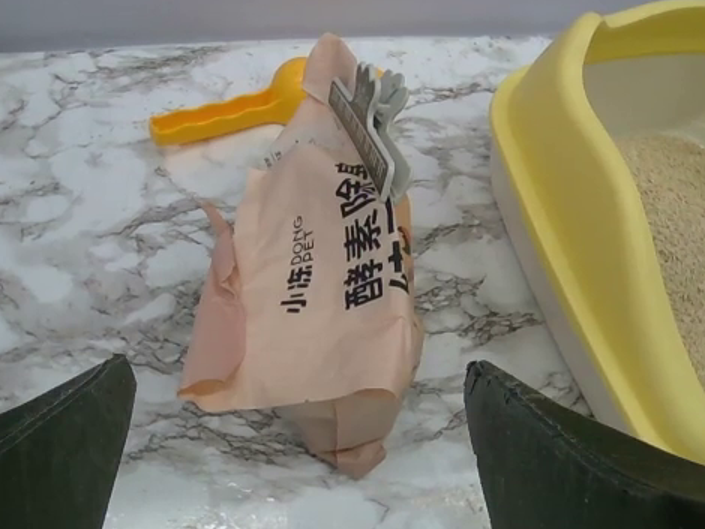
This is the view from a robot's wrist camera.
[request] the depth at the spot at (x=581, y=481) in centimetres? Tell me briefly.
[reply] Maybe 8.4cm.
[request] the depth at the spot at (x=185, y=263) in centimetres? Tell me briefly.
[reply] Maybe 46.8cm.
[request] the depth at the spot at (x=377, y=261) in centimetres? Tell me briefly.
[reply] Maybe 28.0cm.
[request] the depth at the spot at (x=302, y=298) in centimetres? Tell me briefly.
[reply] Maybe 29.2cm.
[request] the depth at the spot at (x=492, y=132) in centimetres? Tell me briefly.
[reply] Maybe 46.1cm.
